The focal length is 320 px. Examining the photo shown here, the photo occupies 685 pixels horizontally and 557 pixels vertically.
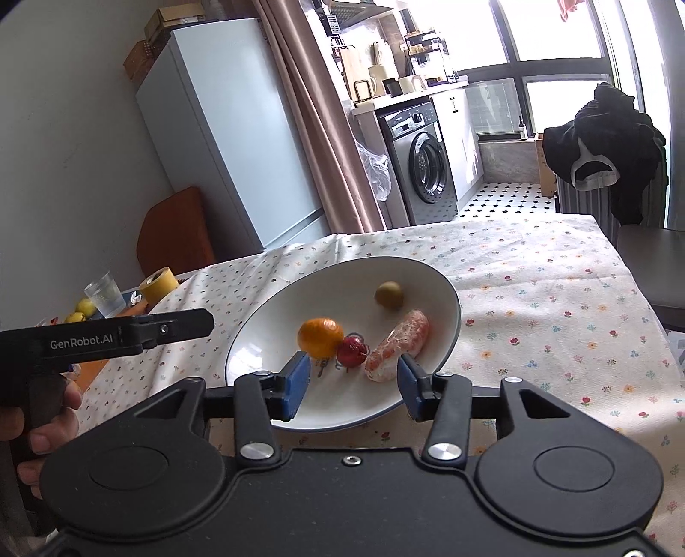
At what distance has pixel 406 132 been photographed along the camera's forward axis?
1574 millimetres

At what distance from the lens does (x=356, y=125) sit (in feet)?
4.703

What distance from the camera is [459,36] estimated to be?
193.0cm

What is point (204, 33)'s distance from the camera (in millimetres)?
747

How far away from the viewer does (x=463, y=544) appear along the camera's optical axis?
3.3cm

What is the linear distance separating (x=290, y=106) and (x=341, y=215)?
48.4cm

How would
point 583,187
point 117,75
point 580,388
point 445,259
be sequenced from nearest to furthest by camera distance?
point 580,388 < point 445,259 < point 583,187 < point 117,75

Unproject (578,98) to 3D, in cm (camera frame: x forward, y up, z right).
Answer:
(166.7, 140.5, 172.6)

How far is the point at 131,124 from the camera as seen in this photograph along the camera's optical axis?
3.402 ft

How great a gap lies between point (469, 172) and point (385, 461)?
2.507 metres

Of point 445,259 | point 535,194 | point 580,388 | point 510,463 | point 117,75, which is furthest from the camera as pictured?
point 535,194

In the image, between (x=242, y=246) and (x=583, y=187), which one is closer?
(x=583, y=187)

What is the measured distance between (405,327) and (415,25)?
291.1cm

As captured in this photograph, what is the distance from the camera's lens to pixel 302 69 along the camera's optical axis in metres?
1.015

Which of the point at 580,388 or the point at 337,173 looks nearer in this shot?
the point at 580,388

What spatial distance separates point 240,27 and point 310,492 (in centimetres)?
131.5

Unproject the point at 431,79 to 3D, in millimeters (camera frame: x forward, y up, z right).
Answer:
(1981, 1521, 596)

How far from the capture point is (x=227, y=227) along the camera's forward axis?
1.108m

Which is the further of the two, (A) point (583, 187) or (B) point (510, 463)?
(A) point (583, 187)

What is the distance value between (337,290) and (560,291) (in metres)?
0.224

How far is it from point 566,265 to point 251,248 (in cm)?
101.6

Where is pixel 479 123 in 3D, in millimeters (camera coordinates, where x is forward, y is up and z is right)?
(2345, 1369, 1098)

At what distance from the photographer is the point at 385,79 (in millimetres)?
1756
